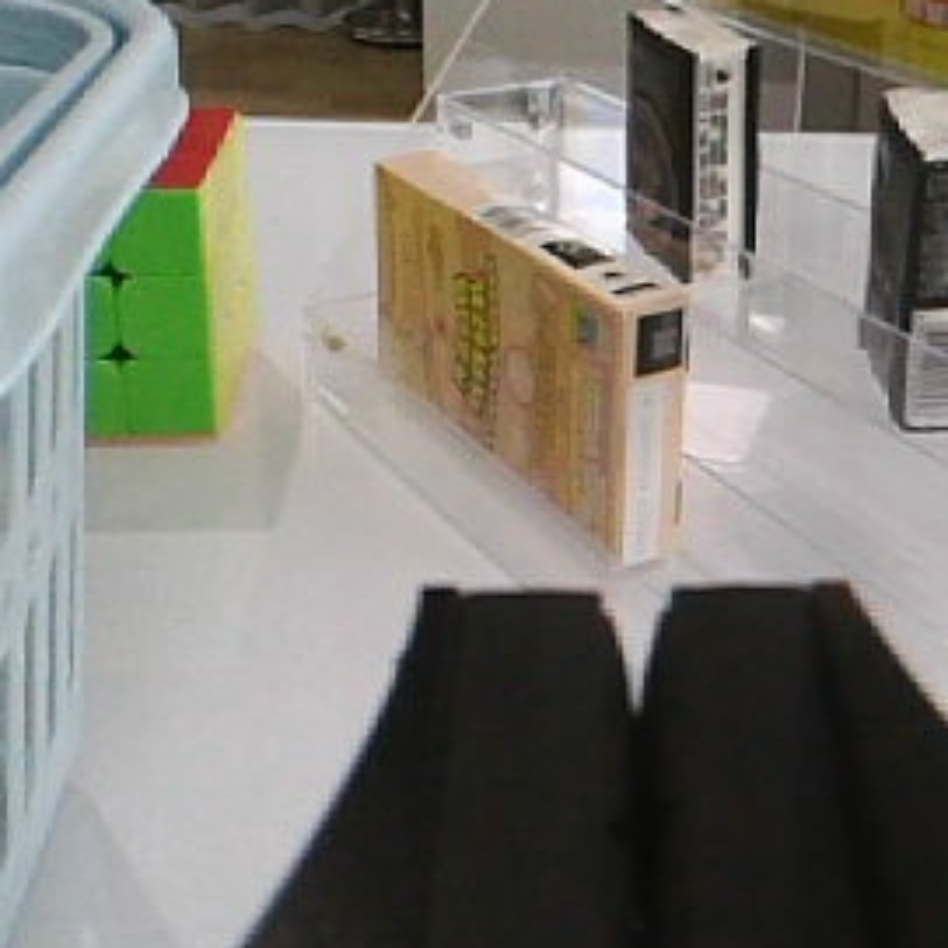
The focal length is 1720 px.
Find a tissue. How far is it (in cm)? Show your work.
Pixel: (942, 264)
Edge pixels: (928, 433), (945, 94)
Span in pixels = √((945 − 928)² + (433 − 94)²) = 339 px
True span ≈ 8.4 cm
Distance from the camera = focal length × true span / span in pixels = 1720 × 8.4 / 339 = 42.6 cm
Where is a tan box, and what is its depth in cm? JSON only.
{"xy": [526, 344], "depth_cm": 51.5}
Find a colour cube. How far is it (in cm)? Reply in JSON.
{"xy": [169, 274], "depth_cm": 55.2}
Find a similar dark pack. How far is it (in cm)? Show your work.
Pixel: (690, 141)
Edge pixels: (689, 15), (689, 281)
Span in pixels = 281 − 15 = 266 px
True span ≈ 7.9 cm
Distance from the camera = focal length × true span / span in pixels = 1720 × 7.9 / 266 = 51.1 cm
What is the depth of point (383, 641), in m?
0.470
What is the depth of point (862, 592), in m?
0.497
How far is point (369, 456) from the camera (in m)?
0.569
